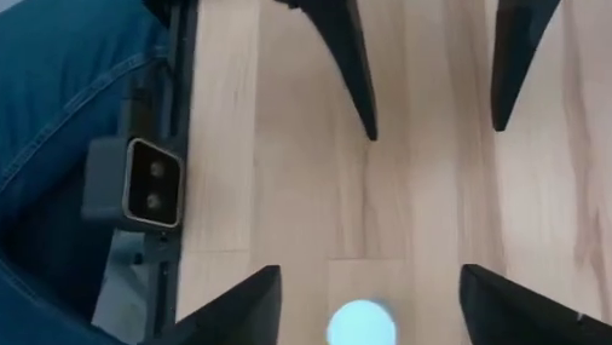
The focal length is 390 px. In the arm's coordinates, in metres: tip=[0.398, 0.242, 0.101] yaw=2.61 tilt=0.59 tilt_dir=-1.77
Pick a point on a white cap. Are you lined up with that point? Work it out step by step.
White cap: at (361, 327)
Spot straight below the gripper: (394, 283)
Gap right in the picture ≈ -0.009 m
Gap up in the picture ≈ -0.018 m
Picture right, in the arm's axes = (cos(yaw), sin(yaw)) = (cos(2.61), sin(2.61)) = (-0.862, 0.507)
Picture up, in the arm's axes = (-sin(yaw), cos(yaw)) = (-0.507, -0.862)
Move = gap right * picture right + gap up * picture up = -0.009 * (-0.862, 0.507) + (-0.018) * (-0.507, -0.862) = (0.017, 0.011) m
Target = tip + move = (0.398, 0.242) + (0.017, 0.011) = (0.415, 0.253) m
Distance to move = sqrt(0.017^2 + 0.011^2) = 0.02025 m
Lined up (within 0.02 m)? 0.02025 >= 0.02, so no
